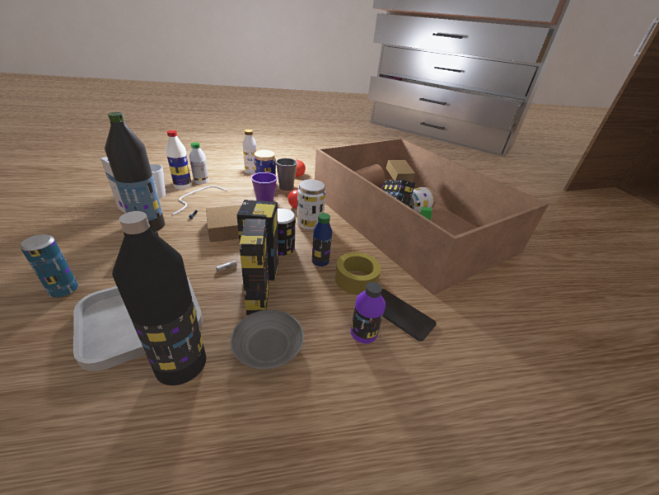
z offset the cup at [286, 172] from the bottle at [159, 301]	69.8 cm
the point at [261, 276] depth	61.9 cm
range to the point at [497, 258]	88.3 cm
depth at the point at [403, 278]	82.4 cm
distance from camera to the point at [243, 409]	51.9 cm
